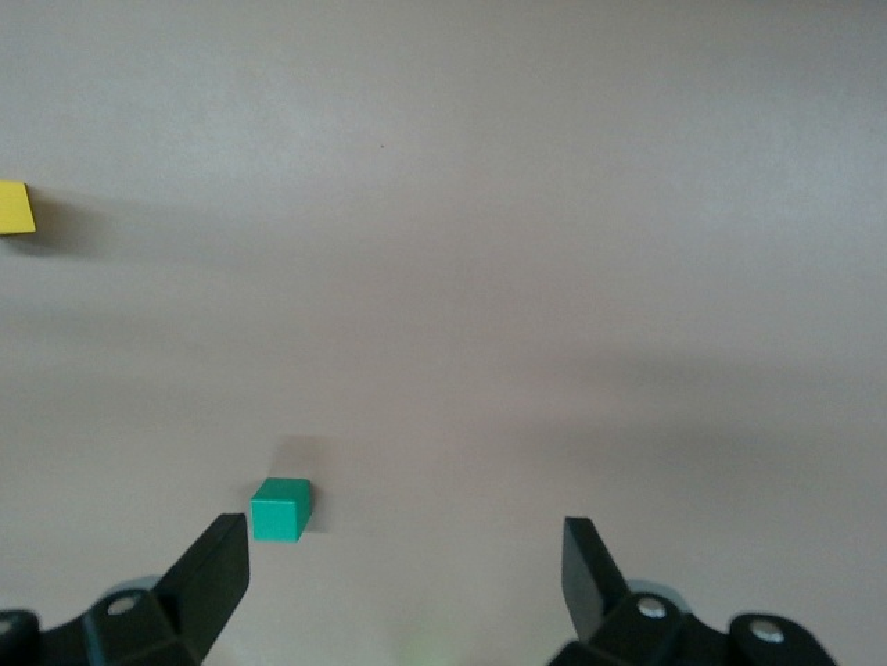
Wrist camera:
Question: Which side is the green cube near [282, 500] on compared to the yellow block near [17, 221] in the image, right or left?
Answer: right

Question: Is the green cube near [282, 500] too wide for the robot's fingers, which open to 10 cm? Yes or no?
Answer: No.

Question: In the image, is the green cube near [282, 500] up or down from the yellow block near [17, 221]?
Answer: down

